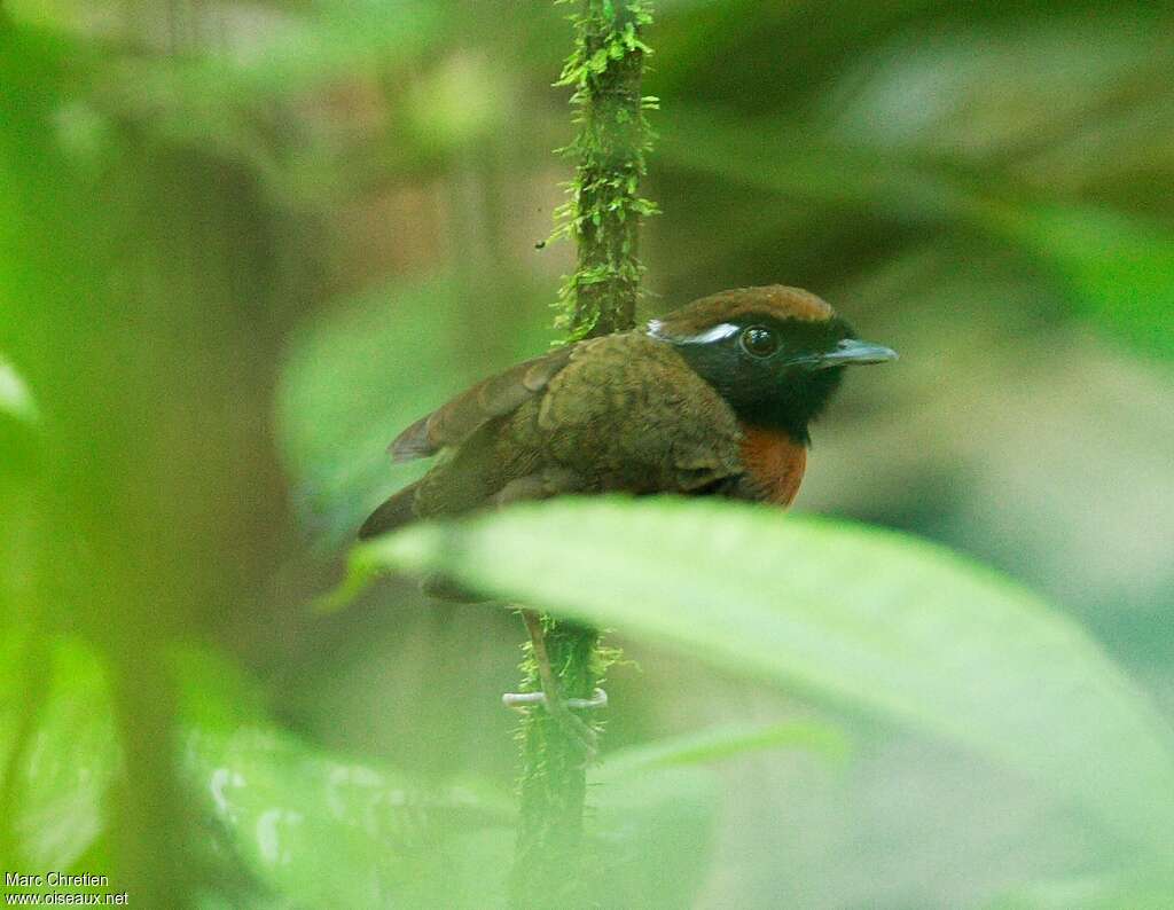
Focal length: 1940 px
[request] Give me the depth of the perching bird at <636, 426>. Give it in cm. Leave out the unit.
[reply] 41.5
